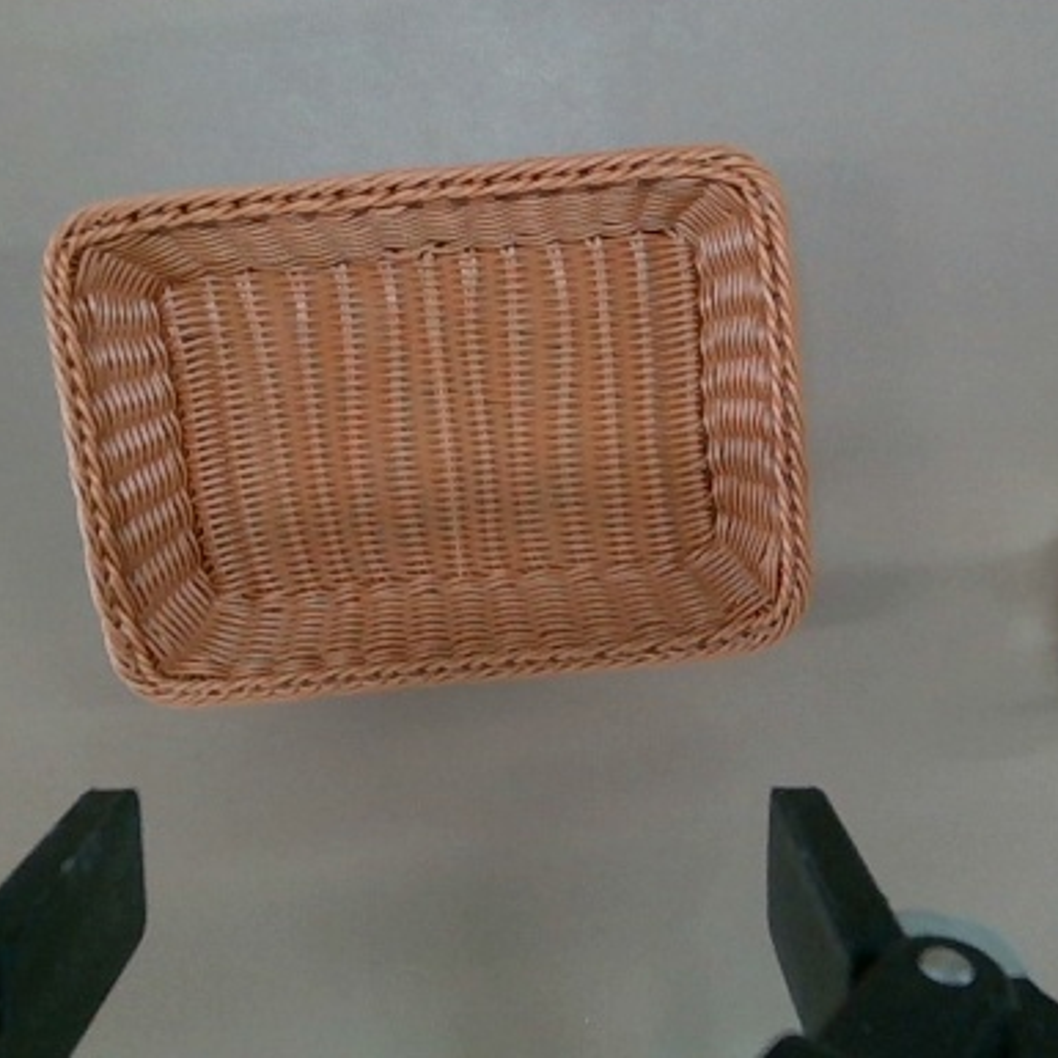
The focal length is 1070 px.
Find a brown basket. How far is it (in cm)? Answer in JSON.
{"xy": [421, 424], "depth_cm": 55.4}
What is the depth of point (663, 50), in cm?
52.8
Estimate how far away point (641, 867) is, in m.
0.598
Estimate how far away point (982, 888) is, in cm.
60.8
